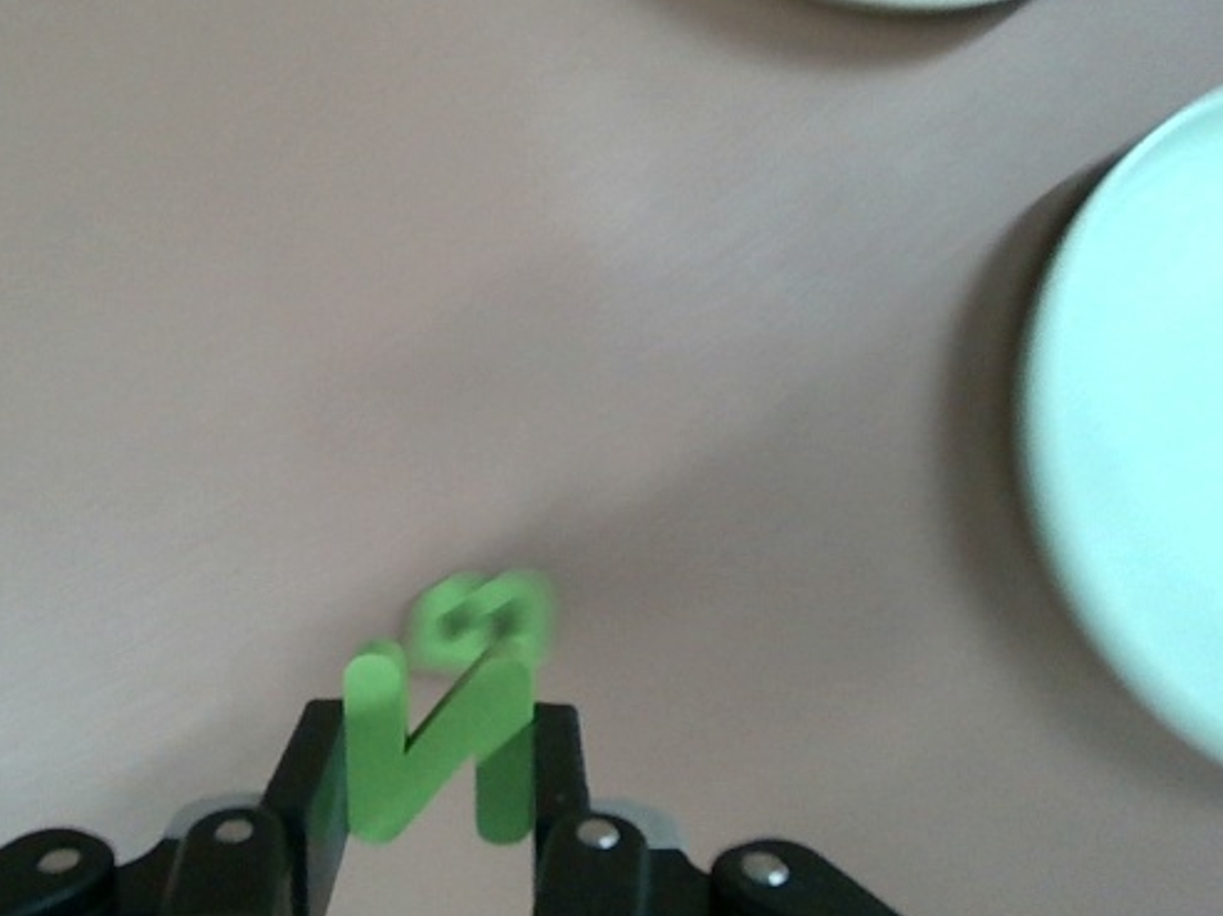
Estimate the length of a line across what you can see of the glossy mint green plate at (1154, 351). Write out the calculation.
Real size ≈ 15.5 cm
Edge pixels: (1152, 135), (1152, 708)
Size in pixels = 708 - 135 = 573 px
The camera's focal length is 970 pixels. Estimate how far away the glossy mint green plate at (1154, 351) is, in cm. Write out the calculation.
Distance = focal length · real size / size in pixels = 970 · 15.5 / 573 = 26.2 cm
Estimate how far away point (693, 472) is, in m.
0.258
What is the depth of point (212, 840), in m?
0.115
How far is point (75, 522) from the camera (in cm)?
23.6
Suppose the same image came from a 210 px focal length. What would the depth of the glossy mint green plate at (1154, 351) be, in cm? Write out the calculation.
Distance = focal length · real size / size in pixels = 210 · 15.5 / 573 = 5.7 cm
